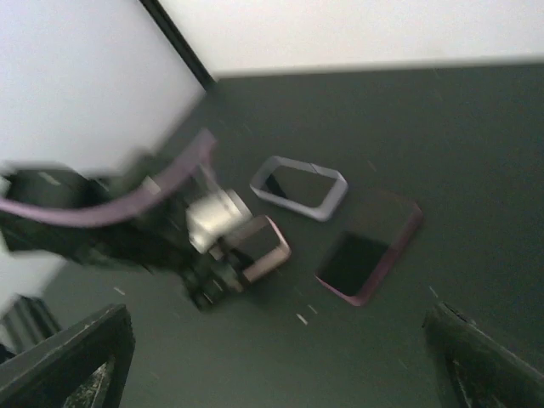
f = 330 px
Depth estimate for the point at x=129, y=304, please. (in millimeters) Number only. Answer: 569
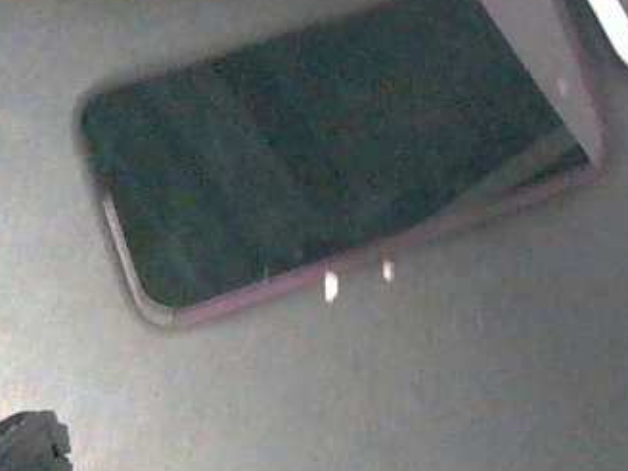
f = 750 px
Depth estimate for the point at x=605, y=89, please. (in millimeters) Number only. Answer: 228
